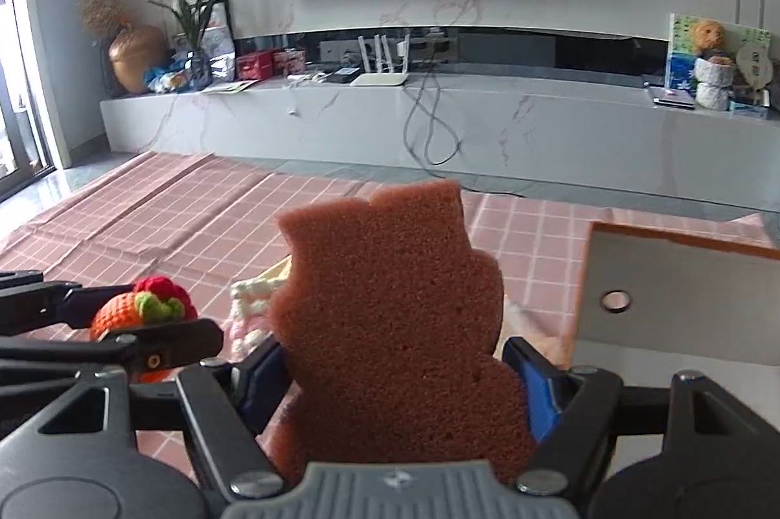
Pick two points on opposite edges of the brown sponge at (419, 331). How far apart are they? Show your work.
Actual span ≈ 5.9 cm
Edge pixels: (274, 331), (500, 331)
Span in the image = 500 - 274 = 226 px
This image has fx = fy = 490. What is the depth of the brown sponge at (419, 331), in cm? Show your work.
Depth = focal length * actual span / span in the image = 490 * 5.9 / 226 = 12.8 cm
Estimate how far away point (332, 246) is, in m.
0.13
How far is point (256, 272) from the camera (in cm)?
52.0
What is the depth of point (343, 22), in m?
1.86
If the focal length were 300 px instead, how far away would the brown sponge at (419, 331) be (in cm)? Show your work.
Depth = focal length * actual span / span in the image = 300 * 5.9 / 226 = 7.8 cm
